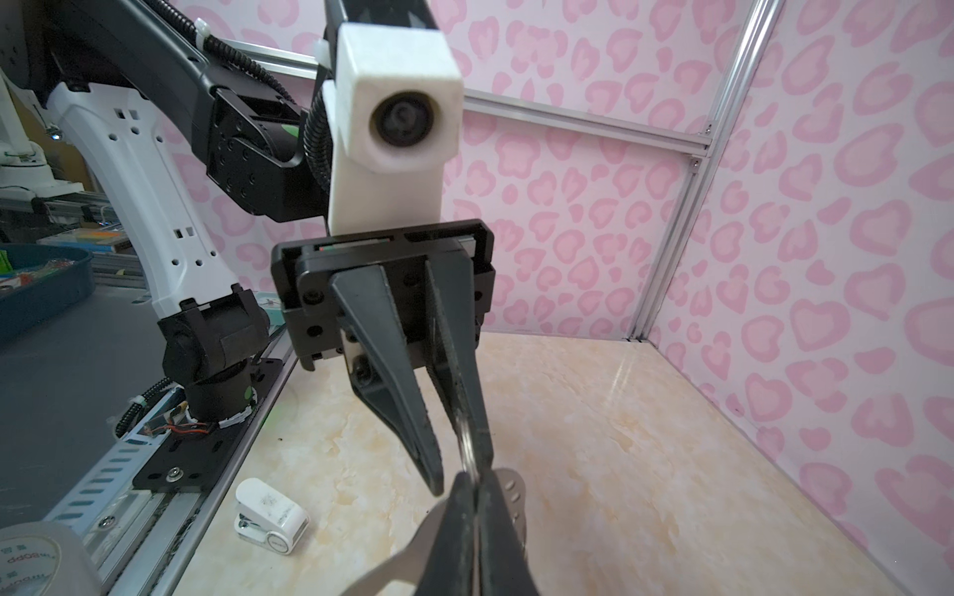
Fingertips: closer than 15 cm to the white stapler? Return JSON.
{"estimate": false}
